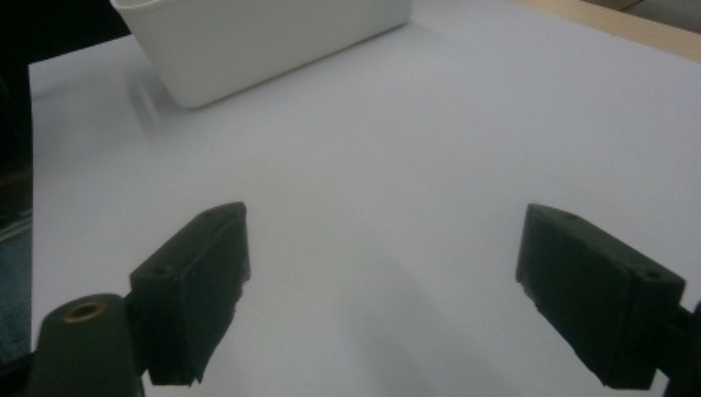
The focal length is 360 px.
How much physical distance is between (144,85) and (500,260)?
0.372 metres

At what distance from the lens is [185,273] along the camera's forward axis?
0.216 ft

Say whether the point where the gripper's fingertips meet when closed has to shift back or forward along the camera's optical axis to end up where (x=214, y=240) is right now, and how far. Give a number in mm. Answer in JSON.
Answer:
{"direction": "back", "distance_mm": 35}

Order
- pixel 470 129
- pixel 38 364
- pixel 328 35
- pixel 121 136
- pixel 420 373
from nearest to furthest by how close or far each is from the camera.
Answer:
pixel 38 364 → pixel 420 373 → pixel 470 129 → pixel 121 136 → pixel 328 35

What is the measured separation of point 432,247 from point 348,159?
0.307 feet

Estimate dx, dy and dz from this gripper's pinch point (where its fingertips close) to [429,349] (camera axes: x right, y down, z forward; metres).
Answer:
(0.029, 0.065, 0.058)

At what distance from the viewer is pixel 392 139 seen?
0.272 metres

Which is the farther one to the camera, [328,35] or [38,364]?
[328,35]

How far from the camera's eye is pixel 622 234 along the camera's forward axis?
199 millimetres

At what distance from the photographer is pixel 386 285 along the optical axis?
7.63 inches

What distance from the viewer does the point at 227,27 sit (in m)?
0.291

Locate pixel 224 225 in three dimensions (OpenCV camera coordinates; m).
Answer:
(-0.029, 0.006, 0.084)

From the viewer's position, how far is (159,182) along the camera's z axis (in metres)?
0.271

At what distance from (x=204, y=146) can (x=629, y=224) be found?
11.70 inches

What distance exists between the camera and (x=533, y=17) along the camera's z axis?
37.1 centimetres

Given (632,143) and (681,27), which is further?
(681,27)

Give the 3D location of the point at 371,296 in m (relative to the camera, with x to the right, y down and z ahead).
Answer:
(0.011, 0.052, 0.191)

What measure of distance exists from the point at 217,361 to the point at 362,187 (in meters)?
0.133

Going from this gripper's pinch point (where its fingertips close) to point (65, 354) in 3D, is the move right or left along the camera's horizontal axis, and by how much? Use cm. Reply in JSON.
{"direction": "left", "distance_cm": 4.9}

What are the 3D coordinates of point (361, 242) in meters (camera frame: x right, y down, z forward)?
(0.007, 0.026, 0.215)

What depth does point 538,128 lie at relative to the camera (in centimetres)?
26.2

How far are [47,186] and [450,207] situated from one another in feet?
1.014

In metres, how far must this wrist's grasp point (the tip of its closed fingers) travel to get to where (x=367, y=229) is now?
0.109

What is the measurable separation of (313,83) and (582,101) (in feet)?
0.736

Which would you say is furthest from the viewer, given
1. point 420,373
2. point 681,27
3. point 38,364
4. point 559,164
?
point 681,27

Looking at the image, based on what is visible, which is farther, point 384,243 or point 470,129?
point 470,129

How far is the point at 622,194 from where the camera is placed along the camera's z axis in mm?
216
